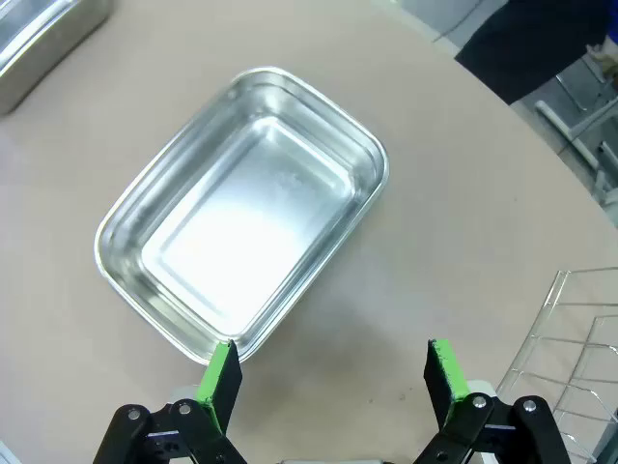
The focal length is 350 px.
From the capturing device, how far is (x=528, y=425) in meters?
0.073

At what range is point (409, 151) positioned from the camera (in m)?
0.289

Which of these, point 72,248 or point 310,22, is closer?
point 72,248

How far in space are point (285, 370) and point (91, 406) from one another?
0.550 feet

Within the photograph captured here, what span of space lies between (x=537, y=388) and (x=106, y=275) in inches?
14.71

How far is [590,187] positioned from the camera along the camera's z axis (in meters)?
1.371

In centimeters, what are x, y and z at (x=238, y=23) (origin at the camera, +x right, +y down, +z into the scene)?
(-7.0, -21.6, 29.5)

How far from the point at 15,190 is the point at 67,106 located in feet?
0.311

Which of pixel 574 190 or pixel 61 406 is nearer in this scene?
pixel 61 406

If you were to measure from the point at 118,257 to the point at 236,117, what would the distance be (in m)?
0.136

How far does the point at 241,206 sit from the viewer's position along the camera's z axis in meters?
0.264

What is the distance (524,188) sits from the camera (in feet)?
0.981

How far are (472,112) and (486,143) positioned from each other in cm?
3.5

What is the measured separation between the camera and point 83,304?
23.8 cm

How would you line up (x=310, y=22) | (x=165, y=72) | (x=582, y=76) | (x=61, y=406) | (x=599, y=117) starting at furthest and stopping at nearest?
1. (x=582, y=76)
2. (x=599, y=117)
3. (x=310, y=22)
4. (x=165, y=72)
5. (x=61, y=406)

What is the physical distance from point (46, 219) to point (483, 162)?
0.401 metres

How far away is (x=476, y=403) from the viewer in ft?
0.290

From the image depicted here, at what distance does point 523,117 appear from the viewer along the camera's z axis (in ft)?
4.469

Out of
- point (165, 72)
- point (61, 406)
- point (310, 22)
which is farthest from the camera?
point (310, 22)

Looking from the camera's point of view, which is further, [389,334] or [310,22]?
[310,22]

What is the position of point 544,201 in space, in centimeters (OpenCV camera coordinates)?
(24.0, -4.1, 30.0)

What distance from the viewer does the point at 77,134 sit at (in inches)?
10.23

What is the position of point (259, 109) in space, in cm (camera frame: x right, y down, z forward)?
(-4.0, -10.5, 26.3)
